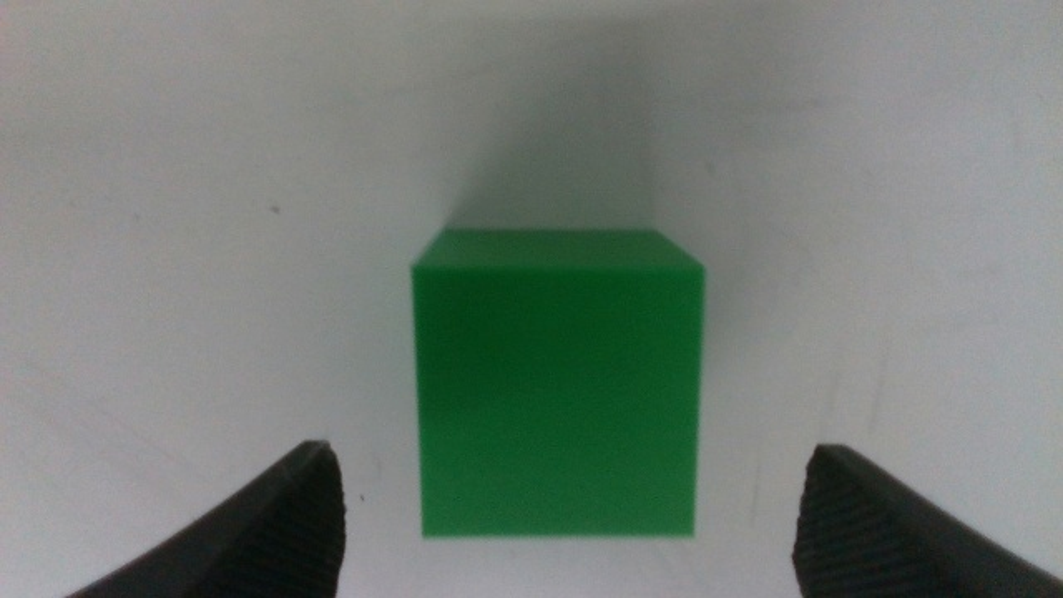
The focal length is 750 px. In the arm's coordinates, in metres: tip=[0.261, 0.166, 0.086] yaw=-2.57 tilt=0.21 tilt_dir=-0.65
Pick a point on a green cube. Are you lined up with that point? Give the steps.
Green cube: pixel (557, 402)
Where the gripper would land: (576, 443)
Gap right in the image ≈ -0.004 m
Gap up in the image ≈ 0.009 m
Image right, in the arm's axes = (cos(yaw), sin(yaw)) = (cos(-2.57), sin(-2.57)) = (-0.841, -0.541)
Image up, in the arm's axes = (-sin(yaw), cos(yaw)) = (0.541, -0.841)
Move = gap right × image right + gap up × image up = -0.004 × (-0.841, -0.541) + 0.009 × (0.541, -0.841) = (0.008, -0.005) m
New position = tip + move = (0.261, 0.166) + (0.008, -0.005) = (0.269, 0.161) m
Length of the move = √(0.008² + (-0.005)²) = 0.009 m
Lined up (within 0.02 m)? 0.009 < 0.02, so yes
